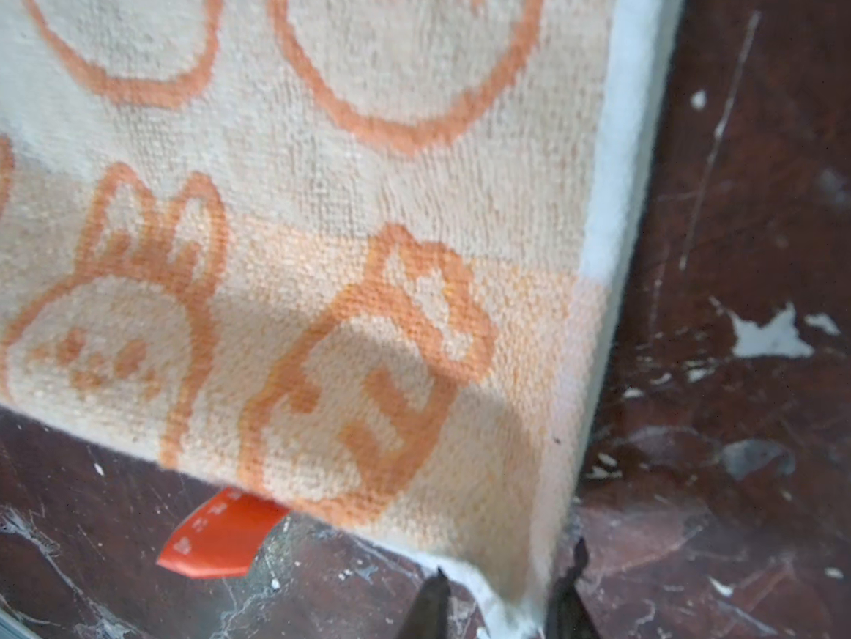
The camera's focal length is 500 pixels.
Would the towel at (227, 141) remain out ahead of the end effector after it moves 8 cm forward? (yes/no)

No.

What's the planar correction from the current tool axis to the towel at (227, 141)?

Left by 4.9 cm, up by 7.3 cm.

